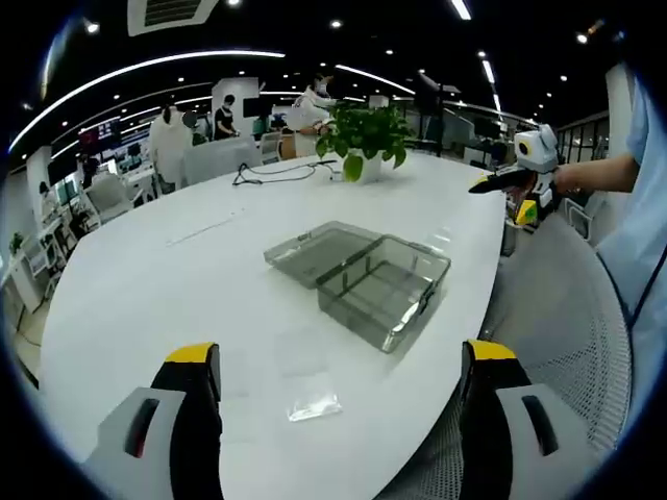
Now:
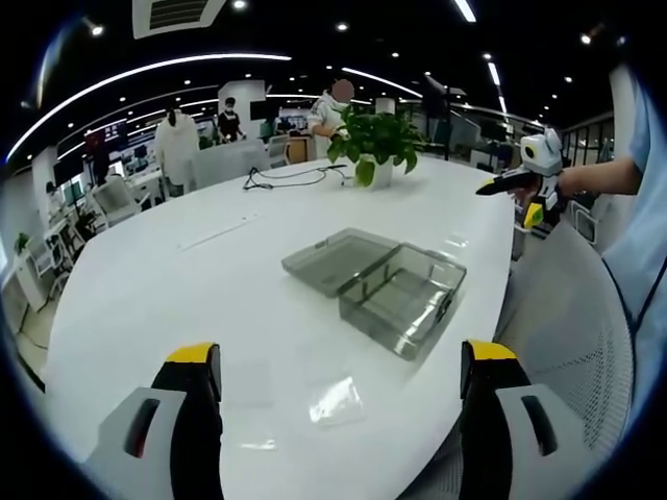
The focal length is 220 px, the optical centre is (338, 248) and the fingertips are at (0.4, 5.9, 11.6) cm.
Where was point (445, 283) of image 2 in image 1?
[430, 276]
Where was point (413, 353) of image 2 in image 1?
[393, 346]
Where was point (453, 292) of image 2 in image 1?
[436, 283]
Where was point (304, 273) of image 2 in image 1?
[286, 265]
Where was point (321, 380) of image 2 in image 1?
[299, 372]
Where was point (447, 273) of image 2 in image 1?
[433, 266]
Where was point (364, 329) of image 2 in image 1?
[342, 321]
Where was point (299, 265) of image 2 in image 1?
[281, 257]
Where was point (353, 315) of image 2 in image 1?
[333, 306]
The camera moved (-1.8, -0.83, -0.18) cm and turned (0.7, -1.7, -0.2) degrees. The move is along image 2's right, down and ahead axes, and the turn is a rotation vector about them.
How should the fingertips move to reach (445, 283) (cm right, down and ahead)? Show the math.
In image 1: (430, 276)
Lens distortion: small
With the camera's turn undone = (430, 276) rotated by (-0.7, 1.7, 0.2) degrees = (438, 279)
Shift in x = 438 - 445 = -7 px, too small to triangulate
Depth: about 31.9 cm
Right of the camera: about 17.0 cm
Down from the camera: about 5.6 cm
From the fingertips = (right, down, depth) - fingertips = (17.0, 5.6, 31.9) - (0.4, 5.9, 11.6) = (16.6, -0.3, 20.3) cm
Is that point where the fingertips would close? no
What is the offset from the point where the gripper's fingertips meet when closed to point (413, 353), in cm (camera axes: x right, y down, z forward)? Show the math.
In image 1: (393, 346)
Lens distortion: too large to triangulate
Depth: about 21.9 cm
Right of the camera: about 8.4 cm
Down from the camera: about 11.9 cm
From the fingertips = (right, down, depth) - fingertips = (8.4, 11.9, 21.9) - (0.4, 5.9, 11.6) = (8.0, 6.0, 10.3) cm
Is that point where the fingertips would close? no
